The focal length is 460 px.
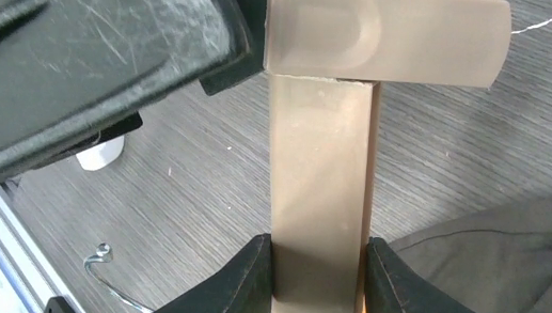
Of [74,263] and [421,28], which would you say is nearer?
[421,28]

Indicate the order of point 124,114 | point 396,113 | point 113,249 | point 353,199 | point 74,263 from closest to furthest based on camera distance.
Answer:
point 124,114
point 353,199
point 396,113
point 113,249
point 74,263

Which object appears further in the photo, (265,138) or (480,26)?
(265,138)

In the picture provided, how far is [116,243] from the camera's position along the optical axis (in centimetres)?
43.9

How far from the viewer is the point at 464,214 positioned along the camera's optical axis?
246 mm

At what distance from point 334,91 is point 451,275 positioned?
0.585 feet

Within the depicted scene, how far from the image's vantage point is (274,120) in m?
0.12

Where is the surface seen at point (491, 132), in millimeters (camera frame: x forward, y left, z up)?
(242, -118, 13)

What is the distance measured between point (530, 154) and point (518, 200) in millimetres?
25

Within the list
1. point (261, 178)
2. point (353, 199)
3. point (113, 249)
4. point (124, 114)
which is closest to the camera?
point (124, 114)

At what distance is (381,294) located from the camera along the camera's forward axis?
99mm

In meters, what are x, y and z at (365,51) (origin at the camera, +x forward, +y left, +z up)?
(0.108, -0.021, 0.024)

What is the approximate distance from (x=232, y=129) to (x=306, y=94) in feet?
0.82

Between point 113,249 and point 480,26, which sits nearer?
point 480,26

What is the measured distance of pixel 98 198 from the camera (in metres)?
0.46

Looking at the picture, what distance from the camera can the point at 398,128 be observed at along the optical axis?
27.7 cm

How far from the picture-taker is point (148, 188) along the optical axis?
418 mm

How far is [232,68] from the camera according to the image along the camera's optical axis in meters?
0.19

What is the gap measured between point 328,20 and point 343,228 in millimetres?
53

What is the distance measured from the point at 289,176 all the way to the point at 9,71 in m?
0.07

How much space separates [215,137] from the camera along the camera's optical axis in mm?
374

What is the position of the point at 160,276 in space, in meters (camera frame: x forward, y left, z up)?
(0.397, 0.097, -0.102)

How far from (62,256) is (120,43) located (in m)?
0.47
